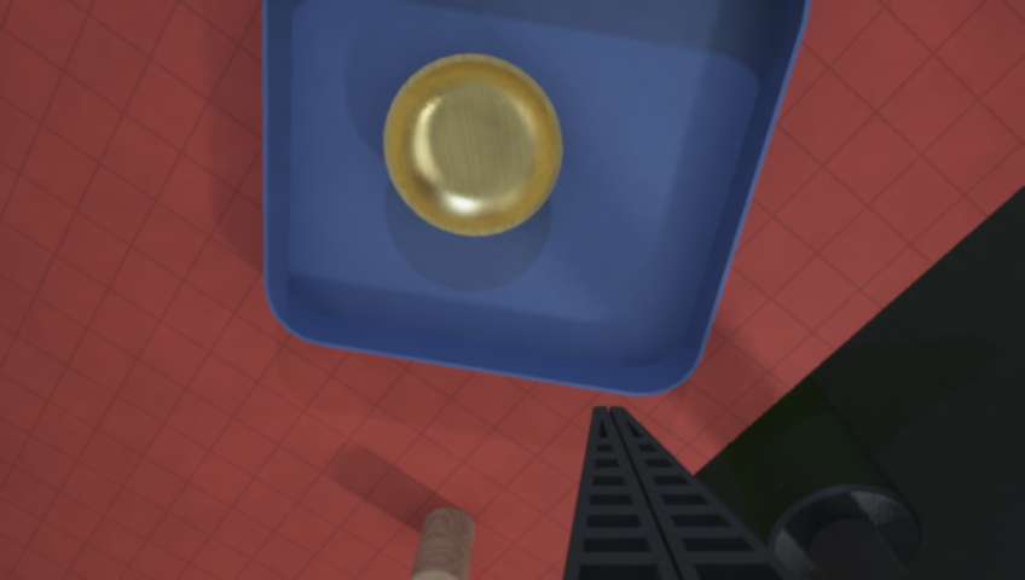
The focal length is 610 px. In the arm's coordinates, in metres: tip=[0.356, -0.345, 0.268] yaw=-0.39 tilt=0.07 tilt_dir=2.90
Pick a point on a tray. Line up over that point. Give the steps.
Tray: at (608, 218)
Where the gripper would land: (576, 223)
Error right in the picture ≈ 0.016 m
Error up in the picture ≈ 0.003 m
Picture right, in the arm's axes = (cos(yaw), sin(yaw)) = (cos(-0.39), sin(-0.39)) = (0.925, -0.380)
Picture up, in the arm's axes = (-sin(yaw), cos(yaw)) = (0.380, 0.925)
Move = error right × picture right + error up × picture up = 0.016 × (0.925, -0.380) + 0.003 × (0.380, 0.925) = (0.016, -0.003) m
Goal = tip + move = (0.356, -0.345) + (0.016, -0.003) = (0.372, -0.348) m
Length of the move = √(0.016² + (-0.003)²) = 0.016 m
Lined up before the move (within 0.02 m)? 0.016 < 0.02, so yes
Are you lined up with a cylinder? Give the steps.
Cylinder: at (444, 546)
Where the gripper would land: (576, 223)
Error right in the picture ≈ -0.071 m
Error up in the picture ≈ -0.195 m
Picture right, in the arm's axes = (cos(yaw), sin(yaw)) = (cos(-0.39), sin(-0.39)) = (0.925, -0.380)
Picture up, in the arm's axes = (-sin(yaw), cos(yaw)) = (0.380, 0.925)
Move = error right × picture right + error up × picture up = -0.071 × (0.925, -0.380) + (-0.195) × (0.380, 0.925) = (-0.140, -0.153) m
Goal = tip + move = (0.356, -0.345) + (-0.140, -0.153) = (0.216, -0.498) m
Length of the move = √((-0.140)² + (-0.153)²) = 0.207 m
Lined up (within 0.02 m)? 0.207 ≥ 0.02, so no
